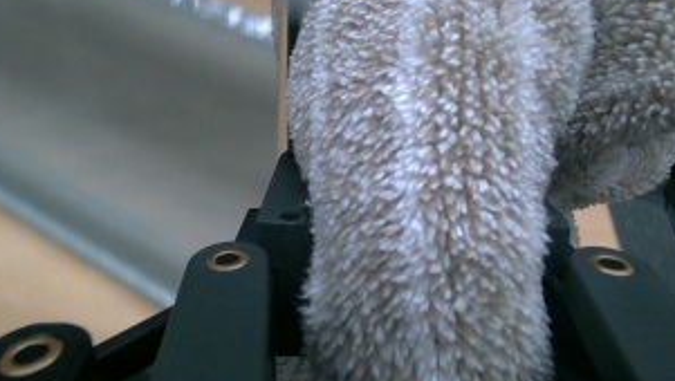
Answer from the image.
depth to the cloth at (438, 124): 6.8 centimeters.
point (14, 319) vs point (52, 229) nearer camera: Point (14, 319).
point (317, 308) depth: 7.3 centimeters.
deeper object, point (433, 290) vs point (43, 106): Point (43, 106).
distance camera to point (489, 119): 6.8 centimeters.
point (456, 61) distance from lens: 6.9 centimeters.
point-to-point distance point (456, 61)–the cloth at (438, 124): 1.0 centimeters.
